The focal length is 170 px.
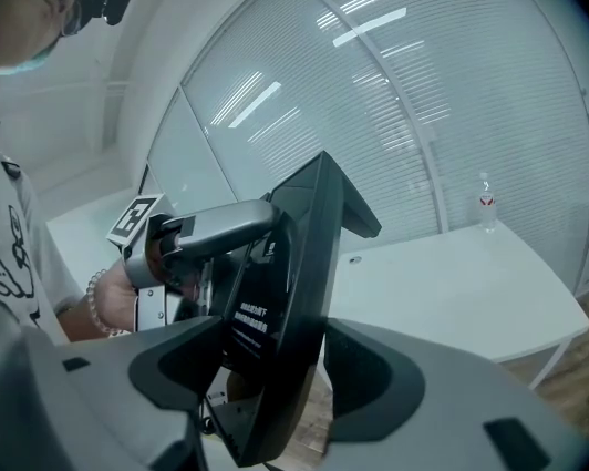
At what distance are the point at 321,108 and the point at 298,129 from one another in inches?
6.08

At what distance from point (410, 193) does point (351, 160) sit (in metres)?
0.314

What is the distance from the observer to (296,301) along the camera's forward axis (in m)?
0.097

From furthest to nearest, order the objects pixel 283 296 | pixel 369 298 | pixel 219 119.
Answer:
pixel 219 119 > pixel 369 298 > pixel 283 296

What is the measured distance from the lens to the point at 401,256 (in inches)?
26.54

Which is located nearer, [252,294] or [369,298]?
[252,294]

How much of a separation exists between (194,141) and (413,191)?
4.834 ft

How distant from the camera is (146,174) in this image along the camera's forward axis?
174.3 cm

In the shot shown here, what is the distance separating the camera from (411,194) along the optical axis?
2.286 ft

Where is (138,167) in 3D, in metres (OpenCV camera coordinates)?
(-2.127, -0.969, 1.674)

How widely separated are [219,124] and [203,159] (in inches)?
12.29

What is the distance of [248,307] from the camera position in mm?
114

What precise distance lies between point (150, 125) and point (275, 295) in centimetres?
224.4

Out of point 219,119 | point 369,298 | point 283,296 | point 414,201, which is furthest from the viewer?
point 219,119

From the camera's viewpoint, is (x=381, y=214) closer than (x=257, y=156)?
Yes

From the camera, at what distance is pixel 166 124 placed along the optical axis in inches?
44.45

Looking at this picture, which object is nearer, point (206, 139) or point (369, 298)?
point (369, 298)

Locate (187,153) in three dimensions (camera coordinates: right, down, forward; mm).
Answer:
(-878, -698, 1161)

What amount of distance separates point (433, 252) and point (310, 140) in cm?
75.3

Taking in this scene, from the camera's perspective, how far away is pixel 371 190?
77.0 cm

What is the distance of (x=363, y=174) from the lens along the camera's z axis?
29.69 inches

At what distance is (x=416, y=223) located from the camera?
73.4 cm

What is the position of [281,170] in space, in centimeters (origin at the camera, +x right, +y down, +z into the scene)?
(-6.8, -37.1, 91.2)
